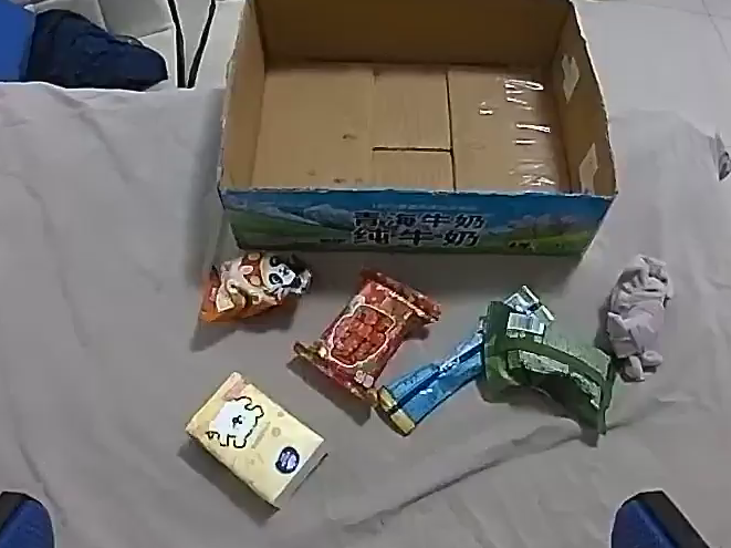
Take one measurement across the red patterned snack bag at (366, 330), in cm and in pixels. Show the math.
Real size ~ 10.3 cm
Edge pixels: (329, 379), (403, 284)
Size in the image = sqrt((403 - 329)**2 + (379 - 284)**2) = 120 px
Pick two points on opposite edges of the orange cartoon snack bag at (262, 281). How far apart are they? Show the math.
Real size ~ 8.9 cm
Edge pixels: (203, 302), (301, 268)
Size in the image = sqrt((301 - 203)**2 + (302 - 268)**2) = 104 px
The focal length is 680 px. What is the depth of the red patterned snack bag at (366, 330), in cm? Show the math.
Distance from the camera = focal length * real size / size in the image = 680 * 10.3 / 120 = 58.4 cm
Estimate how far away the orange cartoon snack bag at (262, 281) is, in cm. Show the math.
Distance from the camera = focal length * real size / size in the image = 680 * 8.9 / 104 = 58.2 cm
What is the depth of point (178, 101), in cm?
70.6
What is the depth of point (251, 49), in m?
0.637
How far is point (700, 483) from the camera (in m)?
0.496
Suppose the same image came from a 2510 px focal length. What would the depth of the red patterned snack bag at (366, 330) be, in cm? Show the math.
Distance from the camera = focal length * real size / size in the image = 2510 * 10.3 / 120 = 215.4 cm
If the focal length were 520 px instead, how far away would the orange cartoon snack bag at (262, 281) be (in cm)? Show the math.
Distance from the camera = focal length * real size / size in the image = 520 * 8.9 / 104 = 44.5 cm
